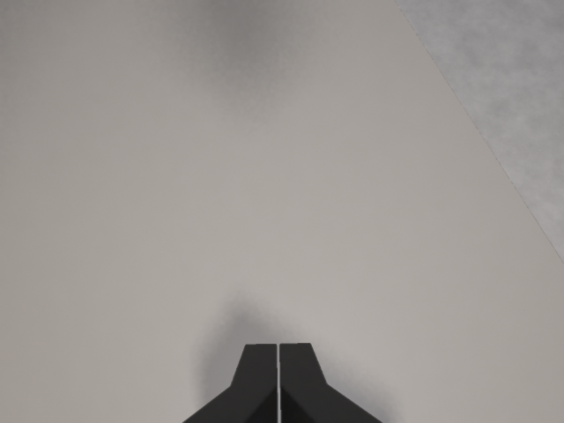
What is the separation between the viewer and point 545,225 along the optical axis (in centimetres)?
99.6

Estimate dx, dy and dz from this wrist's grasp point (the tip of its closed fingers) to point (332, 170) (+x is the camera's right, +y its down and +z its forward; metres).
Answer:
(0.037, -0.073, 0.193)

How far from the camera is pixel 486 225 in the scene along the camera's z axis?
0.990 feet

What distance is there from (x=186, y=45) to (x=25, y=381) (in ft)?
0.868

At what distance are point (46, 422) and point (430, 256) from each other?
251 millimetres

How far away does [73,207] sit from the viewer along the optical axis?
1.022 feet

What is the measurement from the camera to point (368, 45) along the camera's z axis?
36.2 centimetres

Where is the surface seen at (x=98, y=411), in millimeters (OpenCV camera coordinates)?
(-106, 116, 261)

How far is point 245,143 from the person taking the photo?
0.329 meters

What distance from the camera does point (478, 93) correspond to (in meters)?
1.133

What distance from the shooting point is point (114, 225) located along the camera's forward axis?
306 mm

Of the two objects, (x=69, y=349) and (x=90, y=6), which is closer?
(x=69, y=349)

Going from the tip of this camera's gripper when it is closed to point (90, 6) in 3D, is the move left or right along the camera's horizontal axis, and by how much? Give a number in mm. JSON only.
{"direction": "left", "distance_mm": 161}

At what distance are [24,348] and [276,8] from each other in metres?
0.313

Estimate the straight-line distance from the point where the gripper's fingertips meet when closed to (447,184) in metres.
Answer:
0.229

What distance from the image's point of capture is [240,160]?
32.4 centimetres

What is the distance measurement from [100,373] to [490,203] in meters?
0.272

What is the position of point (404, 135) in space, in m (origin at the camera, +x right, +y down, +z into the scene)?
(0.089, -0.055, 0.330)

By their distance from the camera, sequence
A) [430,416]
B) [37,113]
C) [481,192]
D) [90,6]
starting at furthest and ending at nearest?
[90,6]
[37,113]
[481,192]
[430,416]

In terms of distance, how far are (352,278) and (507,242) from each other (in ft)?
0.346

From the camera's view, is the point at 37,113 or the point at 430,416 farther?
the point at 37,113

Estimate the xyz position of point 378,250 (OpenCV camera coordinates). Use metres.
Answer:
(0.063, 0.026, 0.296)

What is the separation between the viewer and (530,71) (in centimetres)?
115.7

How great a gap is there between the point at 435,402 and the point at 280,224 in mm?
142

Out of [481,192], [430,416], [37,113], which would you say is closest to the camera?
[430,416]

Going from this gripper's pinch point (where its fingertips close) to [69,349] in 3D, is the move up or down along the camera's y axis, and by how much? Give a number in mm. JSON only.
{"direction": "down", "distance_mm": 39}
